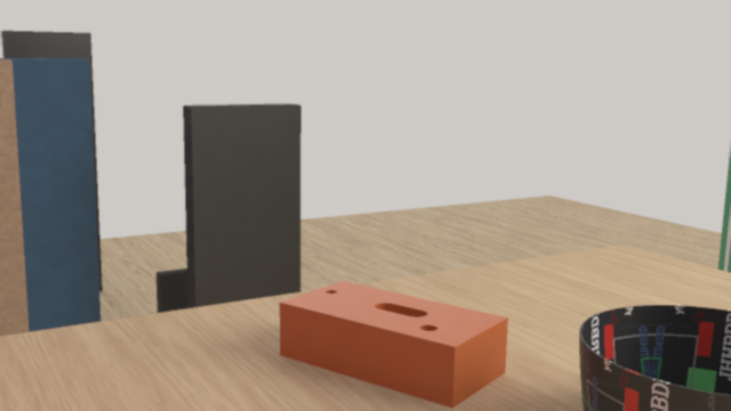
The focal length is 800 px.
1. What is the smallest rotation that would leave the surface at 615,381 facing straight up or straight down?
About 86 deg.
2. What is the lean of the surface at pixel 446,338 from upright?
About 89 deg.
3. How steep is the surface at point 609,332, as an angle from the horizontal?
About 85 deg.
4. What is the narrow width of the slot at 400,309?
About 2.2 centimeters.
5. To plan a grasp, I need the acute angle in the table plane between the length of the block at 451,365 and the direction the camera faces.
About 54 deg.
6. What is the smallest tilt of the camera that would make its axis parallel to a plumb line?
About 80 deg.
